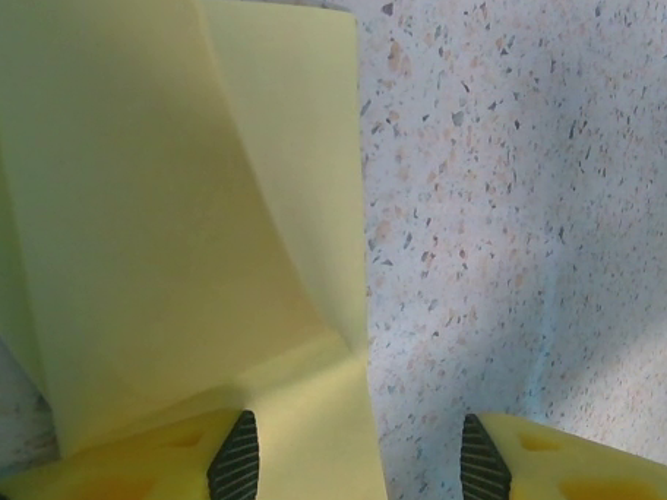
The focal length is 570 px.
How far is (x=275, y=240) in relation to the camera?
0.093 m

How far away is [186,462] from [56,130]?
1.69 inches

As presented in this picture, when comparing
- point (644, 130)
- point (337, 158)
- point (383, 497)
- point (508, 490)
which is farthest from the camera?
point (644, 130)

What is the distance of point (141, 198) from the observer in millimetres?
75

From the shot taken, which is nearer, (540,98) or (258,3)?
(258,3)

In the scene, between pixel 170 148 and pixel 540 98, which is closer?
pixel 170 148

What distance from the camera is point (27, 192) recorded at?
0.066 m

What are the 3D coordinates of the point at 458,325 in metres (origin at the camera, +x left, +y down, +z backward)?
(-0.032, 0.019, -0.145)

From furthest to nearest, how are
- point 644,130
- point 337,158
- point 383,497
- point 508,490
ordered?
point 644,130
point 383,497
point 337,158
point 508,490

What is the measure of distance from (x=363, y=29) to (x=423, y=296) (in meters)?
0.060

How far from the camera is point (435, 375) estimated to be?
0.141 metres

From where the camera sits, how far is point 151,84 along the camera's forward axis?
0.238ft

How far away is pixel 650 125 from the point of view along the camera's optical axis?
22.0 cm

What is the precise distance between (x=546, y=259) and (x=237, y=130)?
0.403 feet

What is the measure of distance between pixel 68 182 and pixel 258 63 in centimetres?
3.3

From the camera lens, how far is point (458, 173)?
5.14 inches

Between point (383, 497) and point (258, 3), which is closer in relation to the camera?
point (258, 3)

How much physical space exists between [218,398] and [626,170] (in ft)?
0.602

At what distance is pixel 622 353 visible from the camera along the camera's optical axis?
0.826ft

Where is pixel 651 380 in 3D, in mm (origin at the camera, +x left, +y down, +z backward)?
(-170, 70, -301)

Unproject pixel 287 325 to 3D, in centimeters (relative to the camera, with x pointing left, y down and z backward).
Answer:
(0.8, 1.3, -9.9)

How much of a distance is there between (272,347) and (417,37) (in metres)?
0.066

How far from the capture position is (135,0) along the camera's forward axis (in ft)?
0.228
